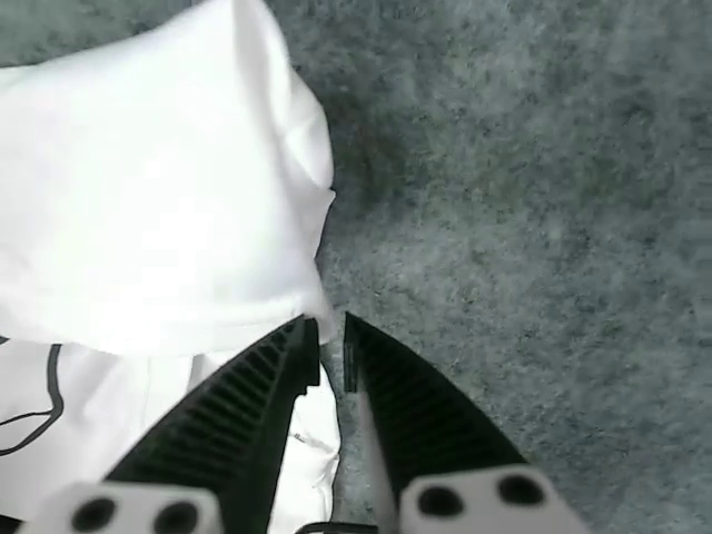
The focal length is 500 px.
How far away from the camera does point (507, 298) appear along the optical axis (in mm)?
167

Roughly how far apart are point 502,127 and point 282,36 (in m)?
0.061

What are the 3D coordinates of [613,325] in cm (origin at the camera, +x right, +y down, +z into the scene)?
(8.9, 2.2, 17.1)

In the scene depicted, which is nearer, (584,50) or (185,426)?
(185,426)

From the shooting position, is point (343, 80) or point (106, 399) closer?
point (343, 80)

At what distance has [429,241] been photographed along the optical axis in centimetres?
15.7

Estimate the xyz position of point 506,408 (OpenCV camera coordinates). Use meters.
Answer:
(0.062, 0.058, 0.199)

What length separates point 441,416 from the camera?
0.305 ft

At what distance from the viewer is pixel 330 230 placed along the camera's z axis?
6.17 inches

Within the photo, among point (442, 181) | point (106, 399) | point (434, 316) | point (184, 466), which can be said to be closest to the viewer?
point (184, 466)

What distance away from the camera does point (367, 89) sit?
13.1 centimetres

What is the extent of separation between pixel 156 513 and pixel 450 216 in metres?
0.110

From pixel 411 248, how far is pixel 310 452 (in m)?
0.108

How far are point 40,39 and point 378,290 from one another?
11.8 cm

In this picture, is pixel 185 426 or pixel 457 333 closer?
pixel 185 426

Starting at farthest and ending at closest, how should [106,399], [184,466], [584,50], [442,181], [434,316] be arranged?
[106,399]
[434,316]
[442,181]
[584,50]
[184,466]

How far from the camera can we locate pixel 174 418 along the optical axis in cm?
9.3

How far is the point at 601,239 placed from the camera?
5.99 inches

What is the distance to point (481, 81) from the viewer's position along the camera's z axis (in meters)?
0.128

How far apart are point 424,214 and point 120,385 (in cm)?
13.9

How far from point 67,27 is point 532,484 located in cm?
14.4

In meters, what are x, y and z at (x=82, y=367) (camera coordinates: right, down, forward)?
(-0.103, 0.042, 0.196)

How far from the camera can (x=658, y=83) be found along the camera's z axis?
0.126 metres
